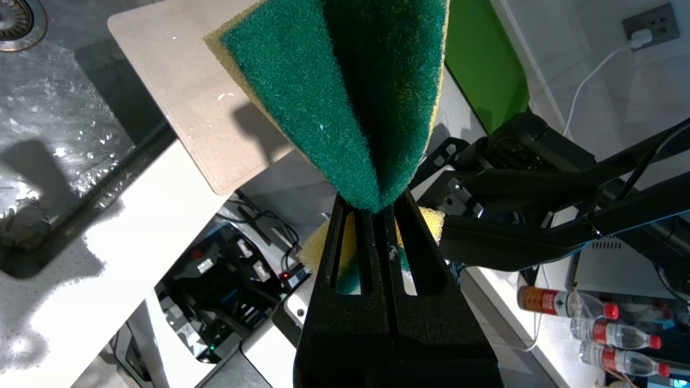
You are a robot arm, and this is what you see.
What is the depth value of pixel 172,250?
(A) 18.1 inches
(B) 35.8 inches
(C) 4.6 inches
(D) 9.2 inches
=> A
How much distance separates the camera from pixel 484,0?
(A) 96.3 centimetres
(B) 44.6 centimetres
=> A
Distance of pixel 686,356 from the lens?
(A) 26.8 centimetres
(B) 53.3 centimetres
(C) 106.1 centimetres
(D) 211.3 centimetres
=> C
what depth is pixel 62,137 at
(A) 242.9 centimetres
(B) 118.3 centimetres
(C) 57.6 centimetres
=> C
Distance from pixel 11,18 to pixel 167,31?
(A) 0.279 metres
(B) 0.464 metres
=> A
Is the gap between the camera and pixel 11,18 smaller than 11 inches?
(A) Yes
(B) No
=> B
